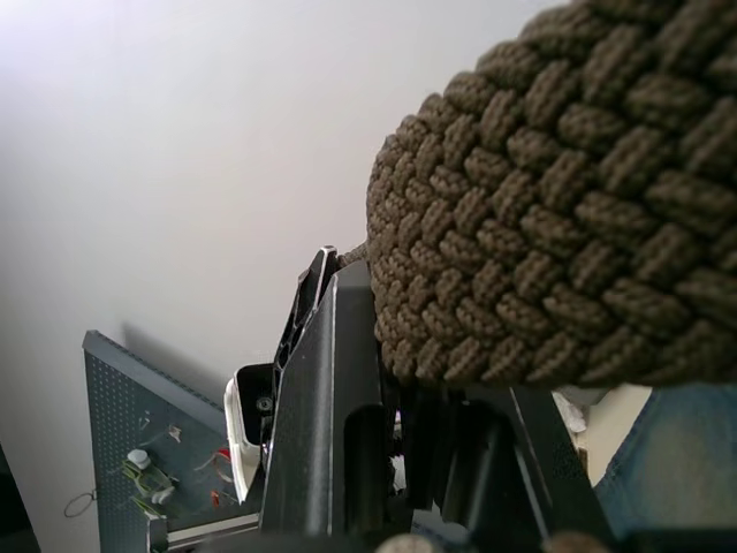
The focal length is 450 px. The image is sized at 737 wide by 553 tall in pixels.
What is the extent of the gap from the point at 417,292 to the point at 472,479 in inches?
1.13

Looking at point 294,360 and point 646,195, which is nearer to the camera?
point 646,195

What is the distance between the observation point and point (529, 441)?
0.201ft

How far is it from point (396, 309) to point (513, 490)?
2.9 centimetres

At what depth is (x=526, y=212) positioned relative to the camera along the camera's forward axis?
0.06 m

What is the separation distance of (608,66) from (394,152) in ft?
0.10

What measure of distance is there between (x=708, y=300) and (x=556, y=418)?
0.085 ft

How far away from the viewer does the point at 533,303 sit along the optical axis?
0.06 metres

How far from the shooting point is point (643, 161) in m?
0.05

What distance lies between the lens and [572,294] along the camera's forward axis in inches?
2.25

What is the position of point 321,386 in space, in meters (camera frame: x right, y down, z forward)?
(-0.006, 0.016, 0.063)

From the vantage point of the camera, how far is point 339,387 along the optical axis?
0.06 m

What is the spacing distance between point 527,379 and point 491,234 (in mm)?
19

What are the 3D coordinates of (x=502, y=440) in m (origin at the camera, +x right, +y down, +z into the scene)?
(0.019, 0.024, 0.063)

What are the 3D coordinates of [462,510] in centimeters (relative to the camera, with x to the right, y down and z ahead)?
(1.4, 3.6, 6.7)

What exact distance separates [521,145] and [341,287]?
0.04 metres

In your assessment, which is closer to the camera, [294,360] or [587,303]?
[587,303]

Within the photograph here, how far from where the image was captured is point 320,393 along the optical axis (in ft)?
0.20

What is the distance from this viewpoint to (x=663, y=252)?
5.5cm

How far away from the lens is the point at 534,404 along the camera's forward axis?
6.6 centimetres
